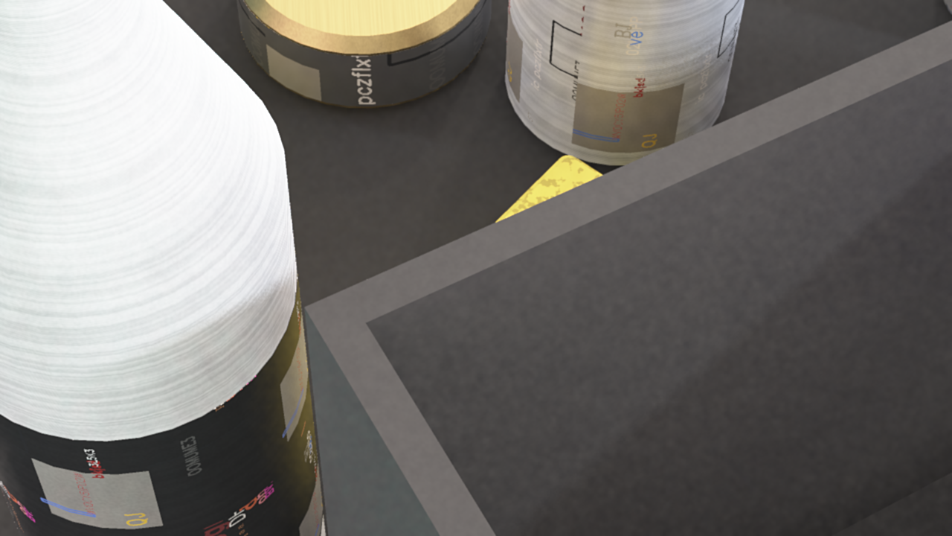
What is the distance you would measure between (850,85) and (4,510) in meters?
0.30

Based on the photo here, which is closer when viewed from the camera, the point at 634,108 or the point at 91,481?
the point at 91,481

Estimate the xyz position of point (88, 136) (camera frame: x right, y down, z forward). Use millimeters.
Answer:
(-67, -23, 327)

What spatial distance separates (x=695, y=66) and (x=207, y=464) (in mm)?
234

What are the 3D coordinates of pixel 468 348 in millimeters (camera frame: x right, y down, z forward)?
(-1, 14, 338)

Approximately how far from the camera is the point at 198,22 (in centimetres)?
63.9

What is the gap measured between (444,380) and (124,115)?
74 mm

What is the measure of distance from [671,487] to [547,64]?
177mm

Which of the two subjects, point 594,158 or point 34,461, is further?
point 594,158

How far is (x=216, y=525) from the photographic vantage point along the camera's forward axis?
42.2 centimetres

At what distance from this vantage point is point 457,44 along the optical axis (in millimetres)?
609

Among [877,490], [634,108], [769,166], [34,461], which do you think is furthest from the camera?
[634,108]

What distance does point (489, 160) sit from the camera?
609mm

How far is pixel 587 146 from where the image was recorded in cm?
59.6

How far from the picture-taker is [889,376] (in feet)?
1.50

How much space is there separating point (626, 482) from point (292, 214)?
204 mm

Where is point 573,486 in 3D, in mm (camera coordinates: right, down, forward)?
(21, 48, 411)

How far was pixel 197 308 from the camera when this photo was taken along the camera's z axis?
35.4cm

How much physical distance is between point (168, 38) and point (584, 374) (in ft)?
0.34

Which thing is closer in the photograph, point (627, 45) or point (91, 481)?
point (91, 481)

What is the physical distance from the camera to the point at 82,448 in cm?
38.2

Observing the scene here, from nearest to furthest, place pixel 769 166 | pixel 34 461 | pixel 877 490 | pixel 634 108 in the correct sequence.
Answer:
pixel 769 166, pixel 34 461, pixel 877 490, pixel 634 108

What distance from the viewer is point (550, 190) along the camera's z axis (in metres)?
0.57
